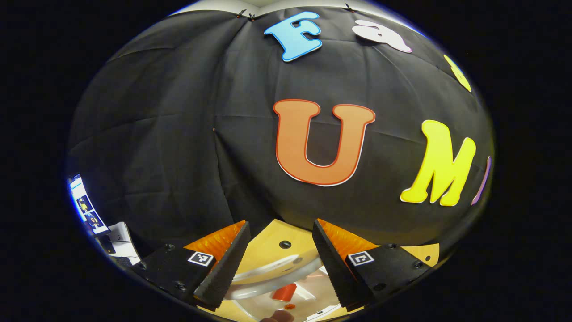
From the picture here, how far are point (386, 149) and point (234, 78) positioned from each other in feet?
2.006

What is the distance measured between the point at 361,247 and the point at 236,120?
21.62 inches

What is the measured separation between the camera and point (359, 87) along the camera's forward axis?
31.5 centimetres

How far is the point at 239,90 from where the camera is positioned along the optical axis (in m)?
0.458

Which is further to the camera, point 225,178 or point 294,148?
point 225,178

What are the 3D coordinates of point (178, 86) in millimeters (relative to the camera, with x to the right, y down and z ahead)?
(-413, -343, 354)

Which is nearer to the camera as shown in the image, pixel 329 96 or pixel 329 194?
pixel 329 96

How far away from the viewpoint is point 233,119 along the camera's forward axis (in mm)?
498

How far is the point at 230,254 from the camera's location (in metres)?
0.079

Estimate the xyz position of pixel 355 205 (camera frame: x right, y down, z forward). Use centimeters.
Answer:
(23.0, 14.7, 40.9)

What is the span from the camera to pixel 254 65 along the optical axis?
0.416 m

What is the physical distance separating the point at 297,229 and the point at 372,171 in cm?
40.6

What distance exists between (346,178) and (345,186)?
0.032m

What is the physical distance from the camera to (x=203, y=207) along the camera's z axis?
57.2 centimetres

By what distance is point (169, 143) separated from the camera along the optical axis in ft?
1.358

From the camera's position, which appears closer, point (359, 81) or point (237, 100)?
point (359, 81)

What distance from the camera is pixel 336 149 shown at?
15.41 inches
